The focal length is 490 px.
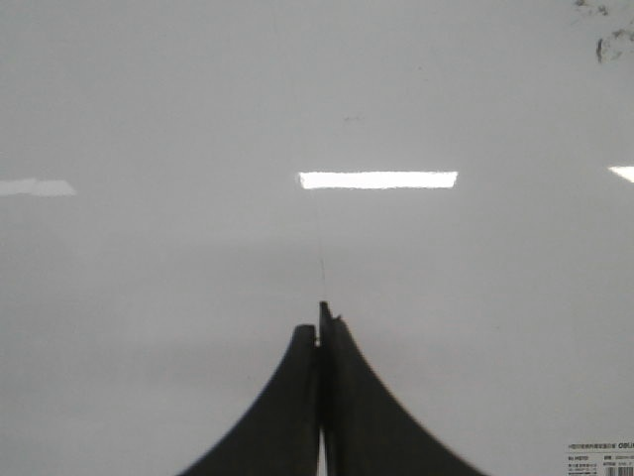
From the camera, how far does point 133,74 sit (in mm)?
322

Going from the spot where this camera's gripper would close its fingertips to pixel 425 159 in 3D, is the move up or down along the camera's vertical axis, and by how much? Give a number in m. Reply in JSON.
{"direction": "up", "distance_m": 0.074}

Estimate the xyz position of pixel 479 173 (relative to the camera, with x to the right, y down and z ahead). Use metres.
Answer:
(0.101, -0.033, 0.299)

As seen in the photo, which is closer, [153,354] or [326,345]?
[326,345]

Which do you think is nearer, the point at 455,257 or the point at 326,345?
the point at 326,345

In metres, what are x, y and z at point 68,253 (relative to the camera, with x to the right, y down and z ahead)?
(-0.158, 0.017, 0.316)

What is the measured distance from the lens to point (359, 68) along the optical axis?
0.31m

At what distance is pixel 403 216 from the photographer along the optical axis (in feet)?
0.98

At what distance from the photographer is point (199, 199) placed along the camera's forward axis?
1.024ft

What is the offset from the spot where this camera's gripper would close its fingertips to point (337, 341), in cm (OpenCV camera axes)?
(0.2, -0.8, -1.6)

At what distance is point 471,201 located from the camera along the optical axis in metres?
0.30

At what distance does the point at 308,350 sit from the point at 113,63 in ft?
0.96

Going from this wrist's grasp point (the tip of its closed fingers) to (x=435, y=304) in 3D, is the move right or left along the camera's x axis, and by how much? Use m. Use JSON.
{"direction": "right", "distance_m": 0.070}

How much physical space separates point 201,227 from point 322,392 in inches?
9.25

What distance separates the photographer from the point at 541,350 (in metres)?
0.29

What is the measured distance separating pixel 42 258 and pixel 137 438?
0.13 meters

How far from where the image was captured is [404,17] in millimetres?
313

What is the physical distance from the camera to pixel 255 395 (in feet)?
0.97

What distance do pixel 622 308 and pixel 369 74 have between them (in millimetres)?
206

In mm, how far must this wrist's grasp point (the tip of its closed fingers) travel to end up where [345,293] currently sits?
182

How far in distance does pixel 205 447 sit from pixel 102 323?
0.10 m

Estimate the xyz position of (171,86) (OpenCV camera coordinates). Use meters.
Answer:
(-0.093, -0.091, 0.320)

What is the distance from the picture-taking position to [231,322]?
0.995ft

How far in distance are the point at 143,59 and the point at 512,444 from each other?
329 millimetres
